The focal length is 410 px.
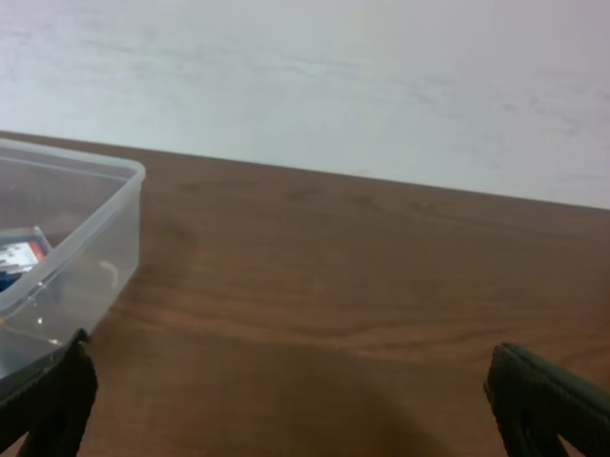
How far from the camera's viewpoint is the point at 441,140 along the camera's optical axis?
1.934ft

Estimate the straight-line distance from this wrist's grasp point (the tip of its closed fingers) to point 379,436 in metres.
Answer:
0.215

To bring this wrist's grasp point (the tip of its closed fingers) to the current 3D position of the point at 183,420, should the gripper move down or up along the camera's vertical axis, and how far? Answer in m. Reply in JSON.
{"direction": "down", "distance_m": 0.090}

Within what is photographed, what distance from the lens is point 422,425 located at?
28.6 cm

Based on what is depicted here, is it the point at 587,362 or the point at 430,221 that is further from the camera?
the point at 430,221

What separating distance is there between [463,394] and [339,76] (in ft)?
1.302

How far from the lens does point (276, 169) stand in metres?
0.619

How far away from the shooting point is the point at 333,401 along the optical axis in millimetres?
292

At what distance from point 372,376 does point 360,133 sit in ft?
1.188

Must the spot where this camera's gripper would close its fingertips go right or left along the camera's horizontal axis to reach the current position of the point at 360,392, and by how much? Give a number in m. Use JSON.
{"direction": "right", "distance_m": 0.044}

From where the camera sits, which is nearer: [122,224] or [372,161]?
[122,224]

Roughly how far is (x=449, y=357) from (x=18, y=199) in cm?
39.7

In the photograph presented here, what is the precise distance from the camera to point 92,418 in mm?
255

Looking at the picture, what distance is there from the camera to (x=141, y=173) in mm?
331

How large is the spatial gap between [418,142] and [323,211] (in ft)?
0.593

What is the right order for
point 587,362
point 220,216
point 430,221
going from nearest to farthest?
1. point 587,362
2. point 220,216
3. point 430,221

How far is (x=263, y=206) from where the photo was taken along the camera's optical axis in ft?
1.701

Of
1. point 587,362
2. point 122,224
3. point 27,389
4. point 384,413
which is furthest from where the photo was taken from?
point 587,362

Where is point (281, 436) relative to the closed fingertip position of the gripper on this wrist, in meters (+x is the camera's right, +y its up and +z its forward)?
(-0.011, -0.100, 0.170)

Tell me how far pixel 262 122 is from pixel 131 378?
15.13 inches

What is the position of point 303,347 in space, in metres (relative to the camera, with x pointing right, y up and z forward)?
(-0.002, -0.095, 0.332)

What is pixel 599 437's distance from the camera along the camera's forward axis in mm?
64

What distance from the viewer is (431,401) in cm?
30.4

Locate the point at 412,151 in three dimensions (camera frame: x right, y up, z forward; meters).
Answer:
(0.154, 0.111, 0.599)

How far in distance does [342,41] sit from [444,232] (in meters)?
0.269

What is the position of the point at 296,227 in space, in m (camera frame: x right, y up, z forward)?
(-0.010, 0.001, 0.487)

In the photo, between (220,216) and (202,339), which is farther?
(220,216)
